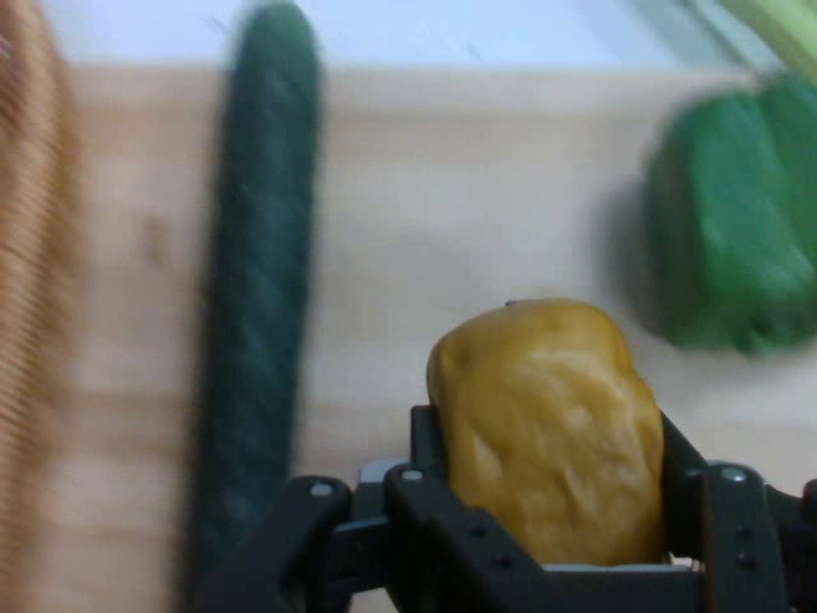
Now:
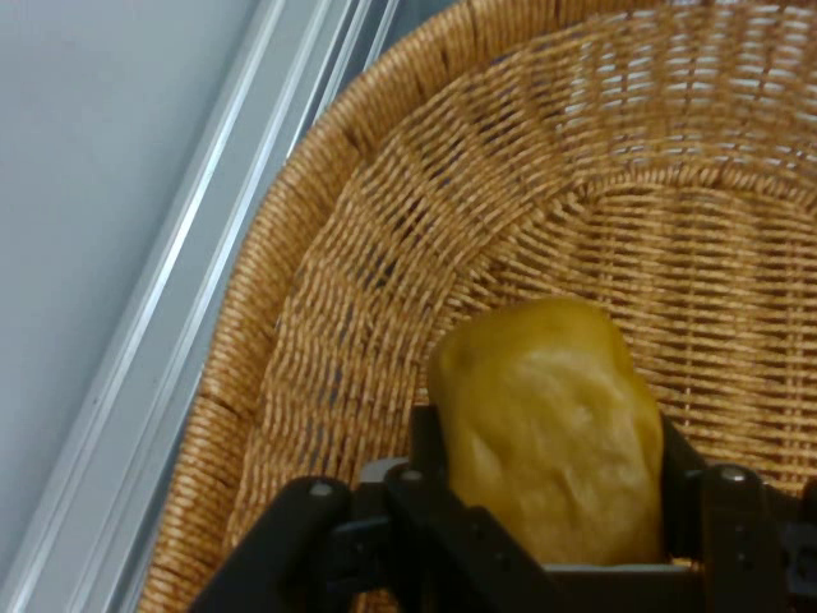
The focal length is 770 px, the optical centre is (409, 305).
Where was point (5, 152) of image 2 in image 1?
out of view
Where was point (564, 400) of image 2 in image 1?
moved
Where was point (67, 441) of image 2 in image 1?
out of view
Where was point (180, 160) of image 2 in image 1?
out of view
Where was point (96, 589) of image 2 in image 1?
out of view
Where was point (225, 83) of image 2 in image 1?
out of view
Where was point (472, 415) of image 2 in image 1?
moved
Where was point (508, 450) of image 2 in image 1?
moved
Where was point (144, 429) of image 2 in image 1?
out of view
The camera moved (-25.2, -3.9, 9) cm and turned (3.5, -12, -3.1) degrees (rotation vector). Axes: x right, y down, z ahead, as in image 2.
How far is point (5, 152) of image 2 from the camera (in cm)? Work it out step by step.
Match in image 1: out of view, so can't triangulate
Estimated depth: about 32.0 cm
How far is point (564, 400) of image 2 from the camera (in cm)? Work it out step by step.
Match in image 1: it moved, so can't triangulate
Estimated depth: about 15.1 cm
